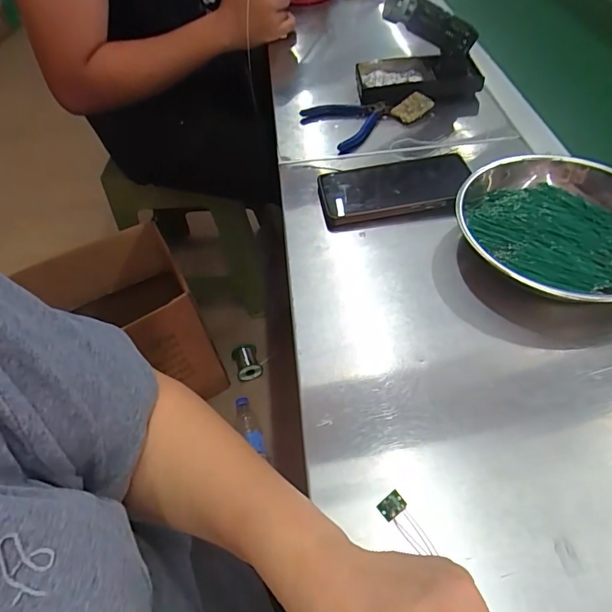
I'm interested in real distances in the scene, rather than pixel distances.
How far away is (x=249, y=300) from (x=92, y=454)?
1041 mm

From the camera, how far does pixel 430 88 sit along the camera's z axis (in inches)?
22.91

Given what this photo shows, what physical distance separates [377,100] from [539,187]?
0.842 feet

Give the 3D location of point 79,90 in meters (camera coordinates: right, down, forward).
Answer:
(-0.376, -0.361, 0.746)

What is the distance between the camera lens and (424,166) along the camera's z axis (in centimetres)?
49.1

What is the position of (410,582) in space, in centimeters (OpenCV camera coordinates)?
(4.9, 12.7, 20.2)

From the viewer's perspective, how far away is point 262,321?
4.259 feet

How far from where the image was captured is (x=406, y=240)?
1.398 ft

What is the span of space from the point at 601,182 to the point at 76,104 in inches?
31.39

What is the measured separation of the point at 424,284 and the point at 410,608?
26.2 cm

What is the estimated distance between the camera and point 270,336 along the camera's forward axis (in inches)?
50.21

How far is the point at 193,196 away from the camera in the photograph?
1030 mm

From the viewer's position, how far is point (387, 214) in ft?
1.49

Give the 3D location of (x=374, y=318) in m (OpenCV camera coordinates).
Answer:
(0.060, 0.010, 0.376)

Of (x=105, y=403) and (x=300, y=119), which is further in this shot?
(x=300, y=119)

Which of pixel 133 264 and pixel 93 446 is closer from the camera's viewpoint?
pixel 93 446

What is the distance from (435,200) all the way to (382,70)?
11.82 inches

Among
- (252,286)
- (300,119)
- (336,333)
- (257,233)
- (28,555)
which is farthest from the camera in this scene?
(257,233)

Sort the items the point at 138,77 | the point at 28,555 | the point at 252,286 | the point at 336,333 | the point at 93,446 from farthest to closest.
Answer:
the point at 252,286 → the point at 138,77 → the point at 336,333 → the point at 93,446 → the point at 28,555

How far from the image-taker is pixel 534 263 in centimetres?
37.7

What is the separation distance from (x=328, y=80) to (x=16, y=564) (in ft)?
3.24

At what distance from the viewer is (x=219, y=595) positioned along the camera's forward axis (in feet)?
1.25

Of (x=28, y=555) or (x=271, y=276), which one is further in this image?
(x=271, y=276)
